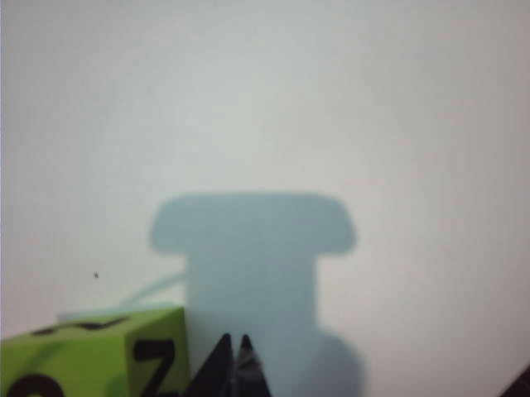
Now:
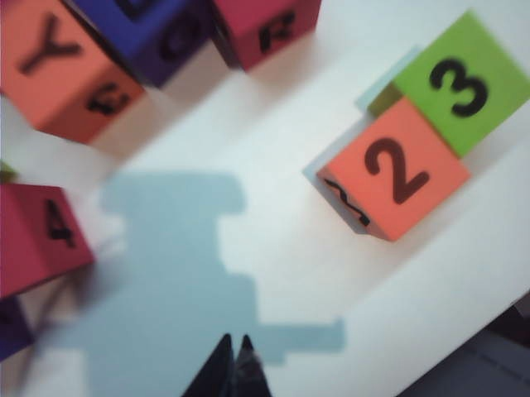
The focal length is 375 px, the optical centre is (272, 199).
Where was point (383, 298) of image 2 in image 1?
out of view
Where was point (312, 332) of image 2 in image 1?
out of view
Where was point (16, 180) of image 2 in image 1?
out of view
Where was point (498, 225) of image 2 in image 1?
out of view
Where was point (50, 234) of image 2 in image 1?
out of view
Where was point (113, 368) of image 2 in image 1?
out of view
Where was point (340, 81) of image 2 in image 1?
out of view
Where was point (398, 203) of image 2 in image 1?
out of view
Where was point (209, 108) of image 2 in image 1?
out of view
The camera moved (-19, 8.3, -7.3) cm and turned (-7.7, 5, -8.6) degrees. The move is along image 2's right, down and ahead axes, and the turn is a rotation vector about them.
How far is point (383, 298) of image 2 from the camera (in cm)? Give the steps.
In image 1: out of view, so can't triangulate
Depth by eye ~ 23.2 cm
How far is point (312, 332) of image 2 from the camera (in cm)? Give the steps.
In image 1: out of view, so can't triangulate
Depth by eye ~ 23.3 cm
